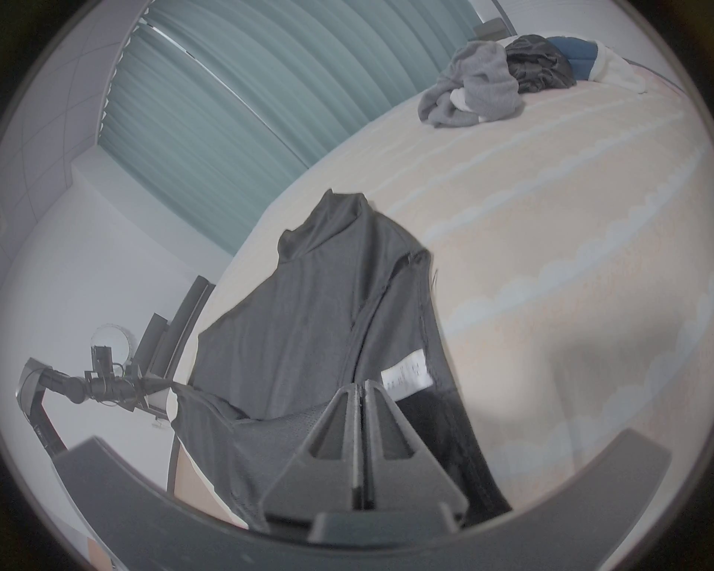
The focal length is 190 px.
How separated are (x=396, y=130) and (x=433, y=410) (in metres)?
0.58

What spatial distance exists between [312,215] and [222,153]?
1.82 m

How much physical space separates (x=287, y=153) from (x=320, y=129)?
338 mm

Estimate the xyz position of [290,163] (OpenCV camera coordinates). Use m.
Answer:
(-0.550, -1.021, 1.392)

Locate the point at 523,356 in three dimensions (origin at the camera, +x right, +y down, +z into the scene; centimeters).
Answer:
(8.1, 3.5, 7.3)

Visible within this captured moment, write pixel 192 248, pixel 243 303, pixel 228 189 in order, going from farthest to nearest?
pixel 192 248 > pixel 228 189 > pixel 243 303

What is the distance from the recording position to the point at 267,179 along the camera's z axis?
1.51 metres

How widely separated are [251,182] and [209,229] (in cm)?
99.0

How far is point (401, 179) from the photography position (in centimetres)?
23.6

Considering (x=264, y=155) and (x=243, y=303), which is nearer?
(x=243, y=303)

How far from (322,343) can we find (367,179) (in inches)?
11.16

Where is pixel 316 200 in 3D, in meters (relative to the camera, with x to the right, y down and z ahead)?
(-0.101, -0.215, 0.455)

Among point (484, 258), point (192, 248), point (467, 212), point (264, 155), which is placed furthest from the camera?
point (192, 248)

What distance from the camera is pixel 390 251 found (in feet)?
0.54

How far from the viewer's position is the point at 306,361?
159mm

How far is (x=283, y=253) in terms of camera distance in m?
0.32

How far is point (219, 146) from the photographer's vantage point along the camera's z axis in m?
1.24

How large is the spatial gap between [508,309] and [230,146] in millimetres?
2060

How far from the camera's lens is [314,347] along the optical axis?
6.42 inches

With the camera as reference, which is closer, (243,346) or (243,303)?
(243,346)

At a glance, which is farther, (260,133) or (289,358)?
(260,133)

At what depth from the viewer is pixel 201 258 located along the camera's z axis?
194.4cm

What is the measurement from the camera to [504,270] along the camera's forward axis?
100 mm
